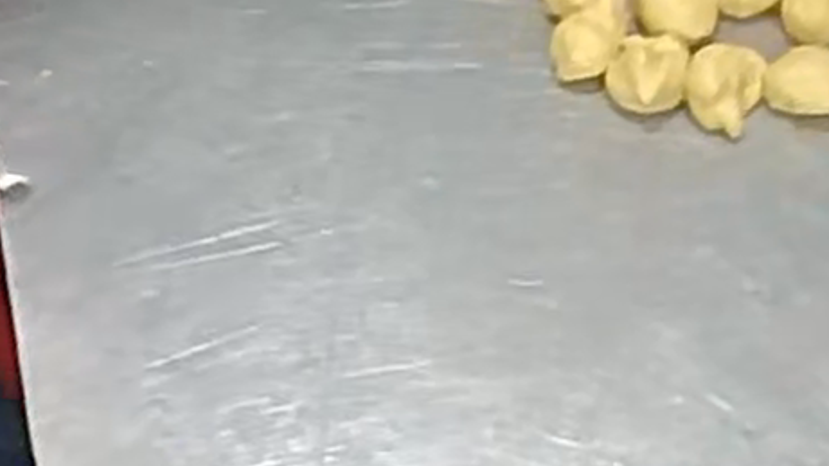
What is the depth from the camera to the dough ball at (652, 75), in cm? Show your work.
Edge pixels: (604, 75), (686, 75)
Real span across the view ~ 3.2 cm
Span in pixels = 686 - 604 = 82 px
Focal length ~ 1320 px
Distance from the camera = focal length * real span / span in pixels = 1320 * 3.2 / 82 = 51.5 cm
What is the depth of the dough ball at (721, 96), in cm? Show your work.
Edge pixels: (725, 43), (726, 137)
Real span across the view ~ 3.7 cm
Span in pixels = sqrt((726 - 725)**2 + (137 - 43)**2) = 94 px
Distance from the camera = focal length * real span / span in pixels = 1320 * 3.7 / 94 = 52.0 cm
